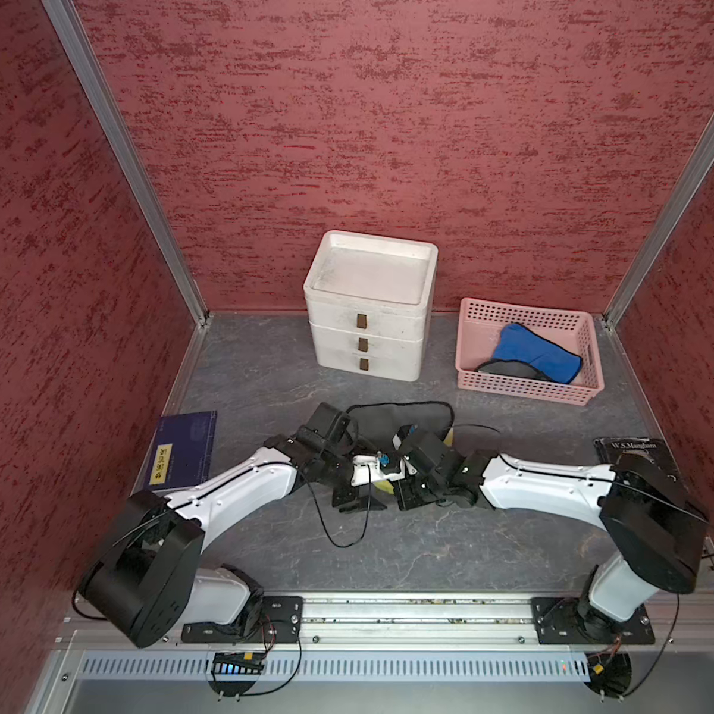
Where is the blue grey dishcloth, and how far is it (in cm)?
(520, 351), 114.1 cm
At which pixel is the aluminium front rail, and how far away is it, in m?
(331, 622), 0.767 m
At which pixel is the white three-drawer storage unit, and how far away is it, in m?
(369, 296), 0.927 m
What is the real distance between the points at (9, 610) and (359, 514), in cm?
56.2
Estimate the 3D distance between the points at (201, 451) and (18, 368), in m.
0.39
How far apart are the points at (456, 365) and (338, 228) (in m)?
0.43
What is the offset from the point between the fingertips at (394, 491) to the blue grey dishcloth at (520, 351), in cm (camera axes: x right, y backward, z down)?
33.7, -27.5, -28.4
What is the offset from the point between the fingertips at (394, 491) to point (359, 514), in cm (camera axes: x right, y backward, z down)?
-7.3, -1.3, 5.0
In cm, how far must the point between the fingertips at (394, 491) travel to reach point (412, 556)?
12.2
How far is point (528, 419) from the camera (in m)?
1.02
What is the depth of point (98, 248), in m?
0.84
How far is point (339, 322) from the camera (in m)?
0.97
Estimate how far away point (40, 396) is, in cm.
69.7
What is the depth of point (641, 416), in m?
1.04
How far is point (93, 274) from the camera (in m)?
0.82
